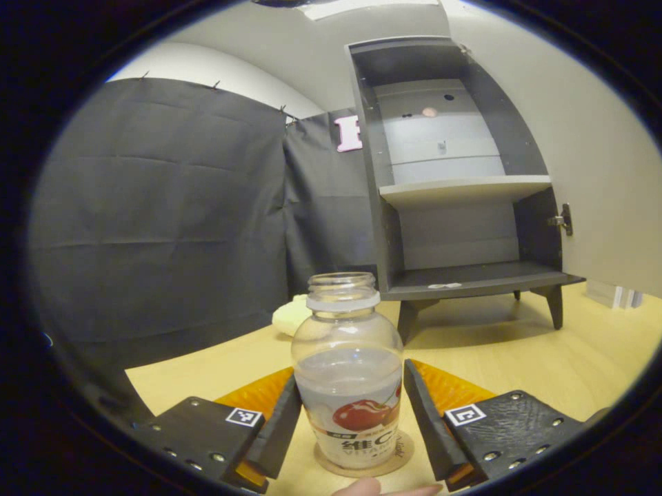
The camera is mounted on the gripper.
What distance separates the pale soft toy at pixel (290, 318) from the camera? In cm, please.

~52.3 centimetres

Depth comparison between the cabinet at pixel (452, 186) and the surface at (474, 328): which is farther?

the surface at (474, 328)

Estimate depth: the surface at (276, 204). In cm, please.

~127.8 centimetres

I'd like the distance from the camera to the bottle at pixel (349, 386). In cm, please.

~8.6 centimetres

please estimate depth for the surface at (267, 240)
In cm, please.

~118.7 centimetres

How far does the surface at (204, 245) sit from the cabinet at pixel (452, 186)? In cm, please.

~99.6 centimetres

